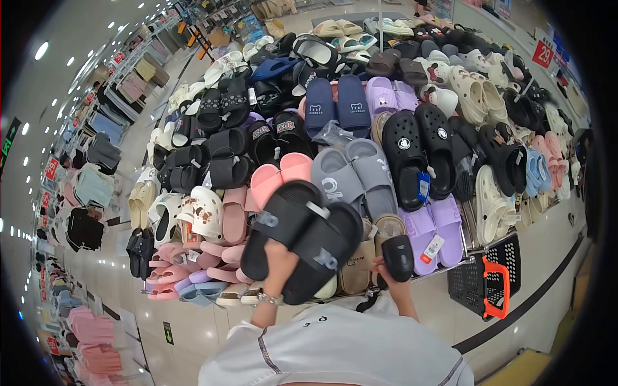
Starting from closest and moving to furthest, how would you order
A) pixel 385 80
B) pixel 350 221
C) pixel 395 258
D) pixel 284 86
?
pixel 395 258 → pixel 350 221 → pixel 385 80 → pixel 284 86

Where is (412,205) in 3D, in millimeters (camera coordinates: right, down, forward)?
(330, 33, 498)

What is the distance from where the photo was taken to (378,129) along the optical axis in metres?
0.557

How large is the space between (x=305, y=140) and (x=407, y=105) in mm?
378

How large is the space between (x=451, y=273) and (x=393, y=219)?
98.7cm

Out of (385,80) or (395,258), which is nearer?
(395,258)

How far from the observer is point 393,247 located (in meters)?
0.333

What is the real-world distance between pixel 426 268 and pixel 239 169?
67.4cm

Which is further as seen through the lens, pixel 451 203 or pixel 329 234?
pixel 451 203

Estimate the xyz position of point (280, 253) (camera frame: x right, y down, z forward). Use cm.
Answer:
(-3.4, 11.9, 38.0)

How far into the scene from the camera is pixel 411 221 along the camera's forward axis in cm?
50.2

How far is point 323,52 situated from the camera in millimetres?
621

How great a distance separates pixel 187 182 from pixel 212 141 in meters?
0.179

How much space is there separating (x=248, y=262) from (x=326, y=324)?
0.808ft

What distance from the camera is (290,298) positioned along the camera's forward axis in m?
0.421

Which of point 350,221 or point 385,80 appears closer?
point 350,221

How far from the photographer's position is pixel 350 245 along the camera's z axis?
394 mm

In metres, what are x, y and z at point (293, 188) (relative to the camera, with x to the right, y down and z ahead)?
(-0.010, -0.013, 0.434)

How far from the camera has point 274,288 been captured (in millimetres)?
375

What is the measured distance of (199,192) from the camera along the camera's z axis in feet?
2.054

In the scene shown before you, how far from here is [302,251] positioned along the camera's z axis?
382 millimetres

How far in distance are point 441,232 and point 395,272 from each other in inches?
11.70

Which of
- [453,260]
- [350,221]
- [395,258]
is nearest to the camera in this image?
[395,258]
